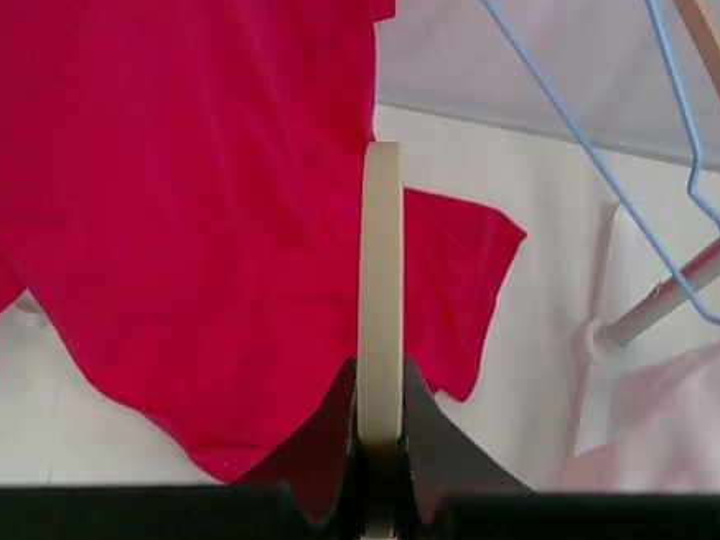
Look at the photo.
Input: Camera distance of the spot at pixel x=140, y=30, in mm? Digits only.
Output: 400
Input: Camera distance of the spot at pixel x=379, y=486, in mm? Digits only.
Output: 90
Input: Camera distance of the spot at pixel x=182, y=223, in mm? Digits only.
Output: 518
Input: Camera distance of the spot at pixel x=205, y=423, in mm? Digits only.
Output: 569
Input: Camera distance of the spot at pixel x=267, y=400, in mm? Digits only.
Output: 587
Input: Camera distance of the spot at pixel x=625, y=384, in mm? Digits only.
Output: 643
